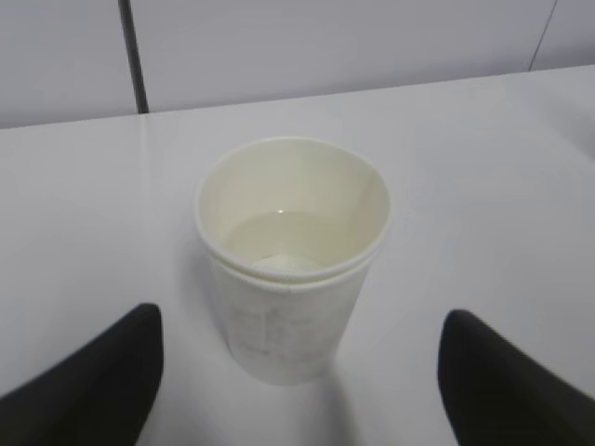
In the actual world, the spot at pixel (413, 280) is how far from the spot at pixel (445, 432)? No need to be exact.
I get 8 centimeters.
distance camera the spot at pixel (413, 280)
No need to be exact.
Its depth is about 25 centimeters.
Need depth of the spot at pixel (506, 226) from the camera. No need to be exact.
I'd say 28 centimeters.
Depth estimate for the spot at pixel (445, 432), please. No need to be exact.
Roughly 18 centimeters.
